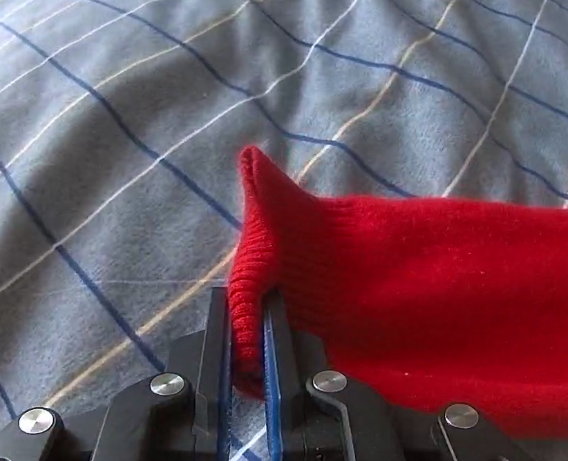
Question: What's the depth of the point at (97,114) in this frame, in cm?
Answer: About 16.4 cm

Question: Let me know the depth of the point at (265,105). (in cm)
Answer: About 17.6 cm

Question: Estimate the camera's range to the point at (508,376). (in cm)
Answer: About 11.5 cm

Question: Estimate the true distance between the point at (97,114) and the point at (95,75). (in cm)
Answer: About 2.7 cm

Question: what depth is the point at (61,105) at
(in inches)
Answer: About 6.5 in

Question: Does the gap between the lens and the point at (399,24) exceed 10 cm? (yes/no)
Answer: Yes

